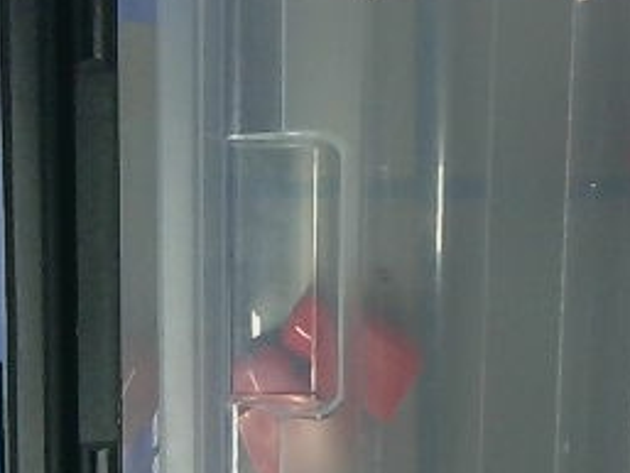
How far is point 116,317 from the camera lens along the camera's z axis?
1.125 feet

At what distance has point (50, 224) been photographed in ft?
1.088

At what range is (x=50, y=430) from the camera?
338 mm

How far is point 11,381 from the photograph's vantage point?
33.9cm
